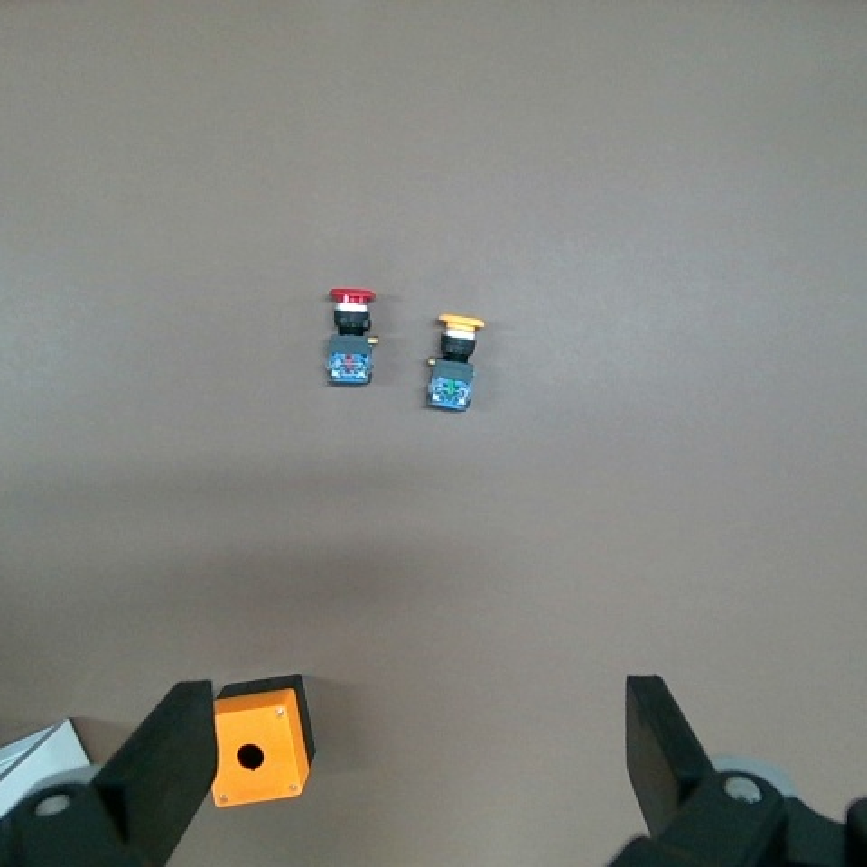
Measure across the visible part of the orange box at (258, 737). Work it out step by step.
Real span: about 9.7 cm
Endpoints: (250, 681), (267, 799)
Span in pixels = sqrt((267 - 250)^2 + (799 - 681)^2) = 119 px
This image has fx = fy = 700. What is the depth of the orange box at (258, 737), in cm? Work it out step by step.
Distance = focal length * real span / span in pixels = 700 * 9.7 / 119 = 57.1 cm
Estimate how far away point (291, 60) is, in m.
0.581
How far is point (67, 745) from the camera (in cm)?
60.1
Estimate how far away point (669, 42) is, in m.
0.586
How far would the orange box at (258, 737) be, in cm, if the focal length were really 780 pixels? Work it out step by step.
Distance = focal length * real span / span in pixels = 780 * 9.7 / 119 = 63.6 cm
